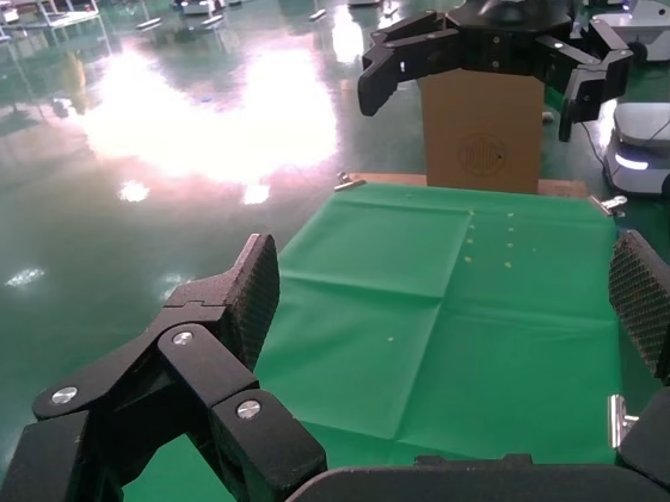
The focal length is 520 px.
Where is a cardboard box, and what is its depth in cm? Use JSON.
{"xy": [480, 105], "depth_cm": 166.2}
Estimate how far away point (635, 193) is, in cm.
227.0
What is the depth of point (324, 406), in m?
0.666
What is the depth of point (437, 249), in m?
0.944
